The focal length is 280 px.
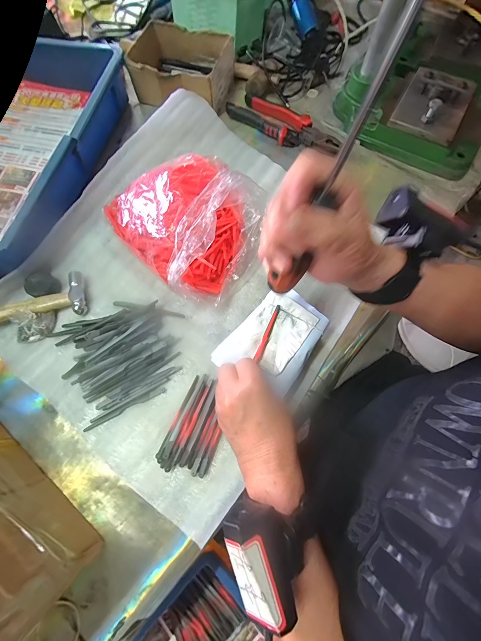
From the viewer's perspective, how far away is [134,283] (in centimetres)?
40.2

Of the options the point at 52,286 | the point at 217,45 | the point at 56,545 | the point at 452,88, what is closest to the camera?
the point at 56,545

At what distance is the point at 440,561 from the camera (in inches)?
6.14

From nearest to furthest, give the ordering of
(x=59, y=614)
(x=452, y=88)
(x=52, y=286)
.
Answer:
(x=59, y=614) → (x=52, y=286) → (x=452, y=88)

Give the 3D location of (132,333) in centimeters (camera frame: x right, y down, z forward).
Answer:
(-14.2, 1.7, 37.1)

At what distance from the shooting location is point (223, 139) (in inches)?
19.16

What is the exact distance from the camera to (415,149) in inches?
18.58

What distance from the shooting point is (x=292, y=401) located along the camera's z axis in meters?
0.346

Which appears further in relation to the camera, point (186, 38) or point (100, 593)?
point (186, 38)

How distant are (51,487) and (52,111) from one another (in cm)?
63.2

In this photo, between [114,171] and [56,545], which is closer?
[56,545]

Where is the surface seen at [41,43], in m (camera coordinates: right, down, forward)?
(-0.337, -0.469, 0.477)

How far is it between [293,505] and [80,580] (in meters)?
0.253

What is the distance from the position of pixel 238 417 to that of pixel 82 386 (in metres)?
0.221

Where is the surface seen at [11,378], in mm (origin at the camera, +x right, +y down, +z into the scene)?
(-296, 75, 364)

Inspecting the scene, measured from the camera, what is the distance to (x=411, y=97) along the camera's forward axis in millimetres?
465

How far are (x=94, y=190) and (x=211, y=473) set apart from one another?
0.436 metres

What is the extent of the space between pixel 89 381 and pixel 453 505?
0.366 m

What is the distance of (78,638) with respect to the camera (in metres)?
0.276

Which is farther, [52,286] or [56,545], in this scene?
[52,286]

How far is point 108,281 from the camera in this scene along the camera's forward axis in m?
0.408

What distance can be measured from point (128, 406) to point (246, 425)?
17.9 cm

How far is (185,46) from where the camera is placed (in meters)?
0.527
